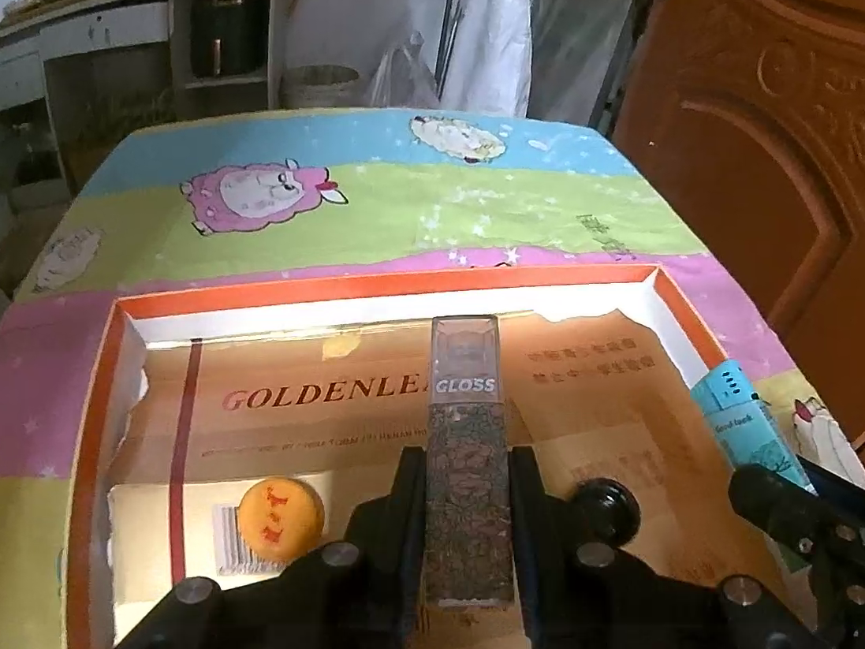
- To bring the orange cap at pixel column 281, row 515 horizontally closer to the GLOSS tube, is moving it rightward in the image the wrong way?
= no
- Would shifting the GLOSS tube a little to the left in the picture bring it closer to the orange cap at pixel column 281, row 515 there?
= yes
